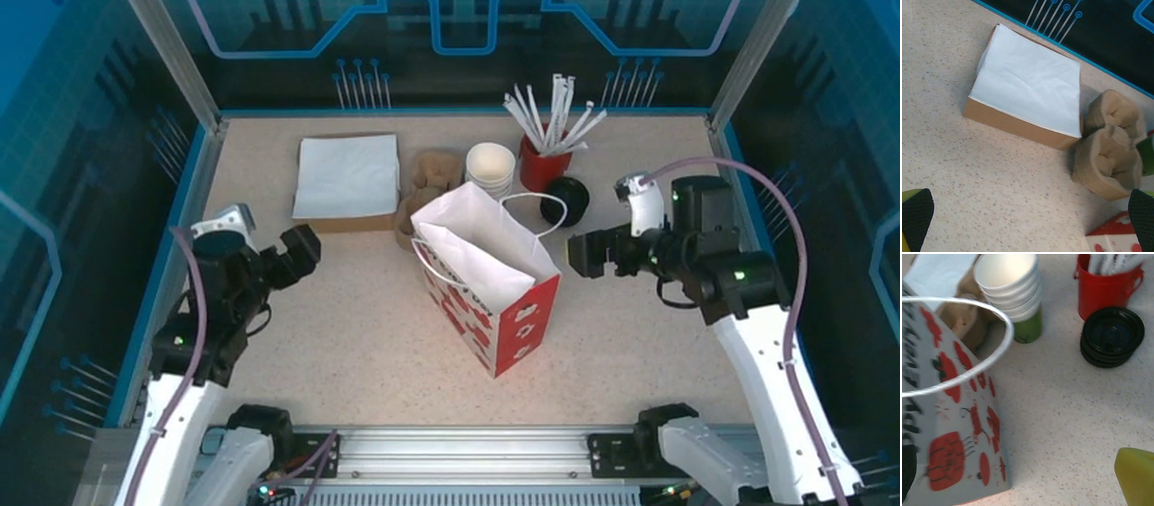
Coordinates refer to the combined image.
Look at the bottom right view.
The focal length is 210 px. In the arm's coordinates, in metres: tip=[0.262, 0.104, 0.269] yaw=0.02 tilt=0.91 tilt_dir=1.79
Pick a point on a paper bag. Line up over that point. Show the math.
Paper bag: pixel (962, 427)
Going straight down, the gripper lands at: (1055, 470)
Error right in the image ≈ -0.080 m
Error up in the image ≈ 0.040 m
Image right, in the arm's axes = (cos(yaw), sin(yaw)) = (cos(0.02), sin(0.02)) = (1.000, 0.020)
Image up, in the arm's axes = (-sin(yaw), cos(yaw)) = (-0.020, 1.000)
Move = error right × image right + error up × image up = -0.080 × (1.000, 0.020) + 0.040 × (-0.020, 1.000) = (-0.081, 0.038) m
Goal = tip + move = (0.262, 0.104) + (-0.081, 0.038) = (0.181, 0.142) m
Distance to move = √((-0.081)² + 0.038²) = 0.089 m
Lined up before moving (within 0.02 m)? 0.089 ≥ 0.02, so no
